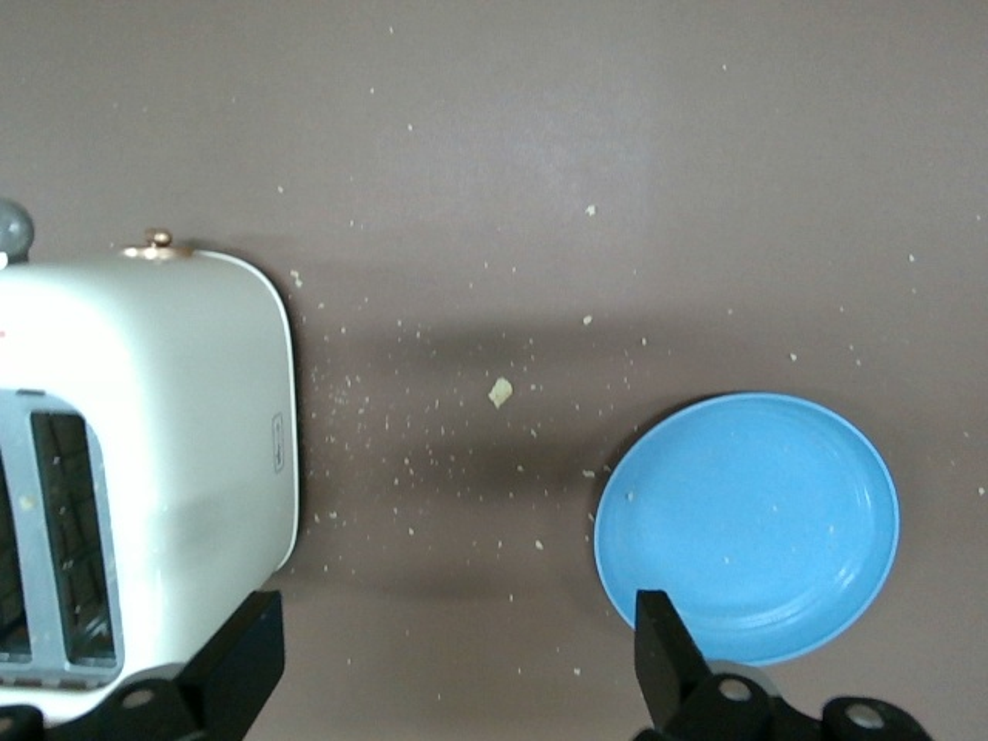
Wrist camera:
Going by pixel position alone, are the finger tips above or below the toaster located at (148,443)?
below
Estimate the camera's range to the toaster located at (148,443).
261 mm
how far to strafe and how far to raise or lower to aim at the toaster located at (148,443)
left by 144 mm and up by 24 mm
